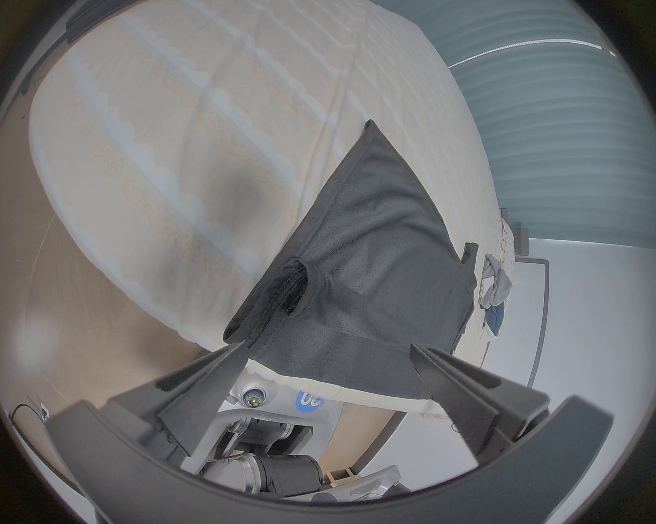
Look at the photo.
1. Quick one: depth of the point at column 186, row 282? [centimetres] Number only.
10
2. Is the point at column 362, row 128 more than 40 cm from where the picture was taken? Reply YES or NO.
NO.
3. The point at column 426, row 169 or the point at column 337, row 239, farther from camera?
point at column 426, row 169
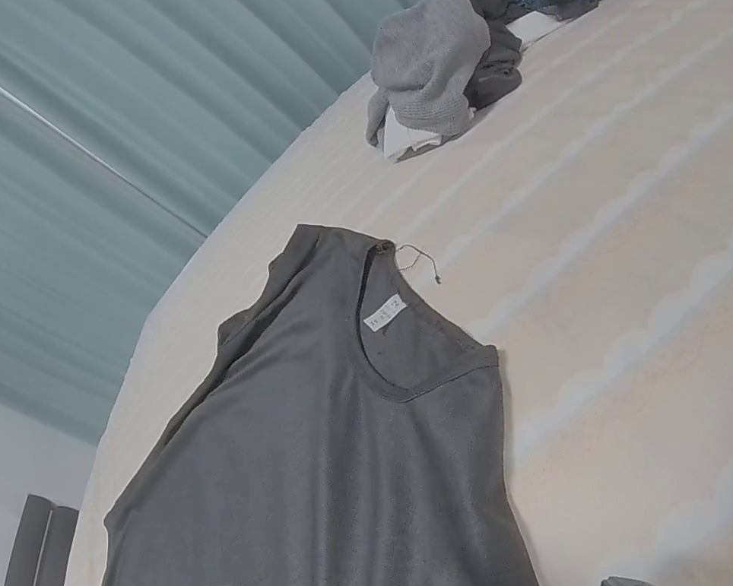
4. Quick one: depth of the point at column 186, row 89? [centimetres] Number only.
141
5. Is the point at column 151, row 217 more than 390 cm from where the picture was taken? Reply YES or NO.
NO.
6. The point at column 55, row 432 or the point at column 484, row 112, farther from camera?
point at column 55, row 432
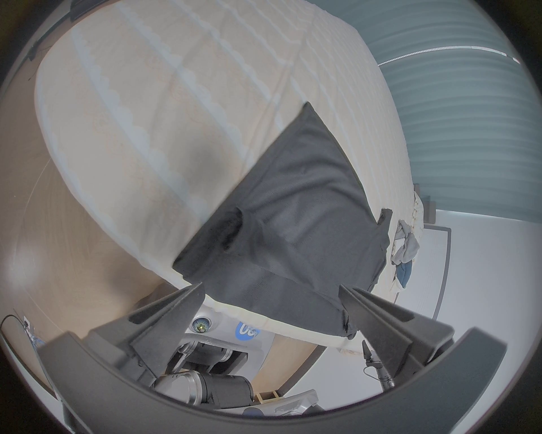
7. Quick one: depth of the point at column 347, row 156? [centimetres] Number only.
26
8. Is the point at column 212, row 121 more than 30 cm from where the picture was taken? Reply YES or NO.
NO.
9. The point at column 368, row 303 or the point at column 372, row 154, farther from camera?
point at column 372, row 154
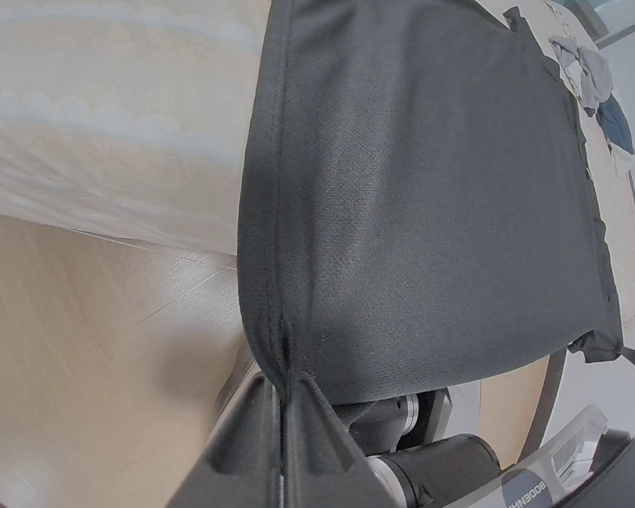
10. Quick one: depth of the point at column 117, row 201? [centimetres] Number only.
16
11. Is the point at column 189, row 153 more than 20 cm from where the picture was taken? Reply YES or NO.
NO.
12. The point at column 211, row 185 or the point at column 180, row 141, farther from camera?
point at column 211, row 185
